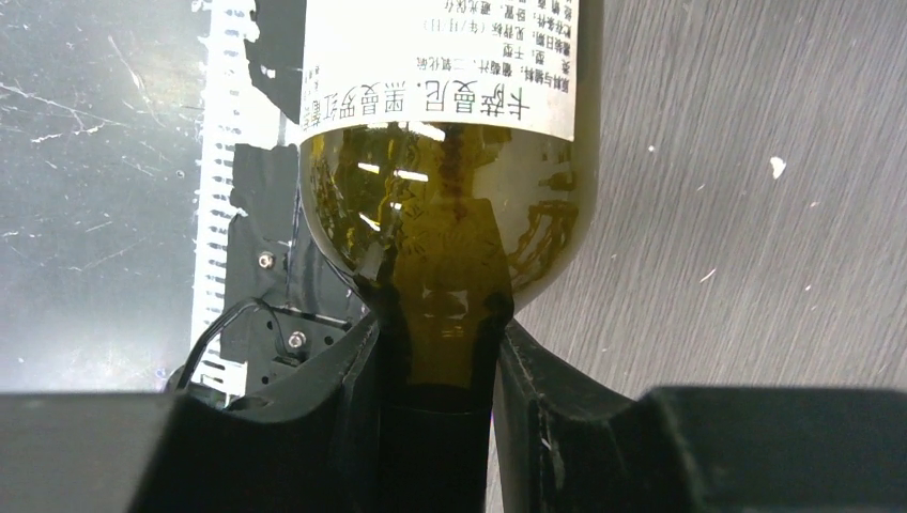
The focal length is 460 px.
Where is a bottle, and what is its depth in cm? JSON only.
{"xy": [451, 114], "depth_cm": 8.6}
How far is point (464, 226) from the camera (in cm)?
9.4
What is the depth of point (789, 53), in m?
0.23
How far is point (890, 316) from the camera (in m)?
0.24
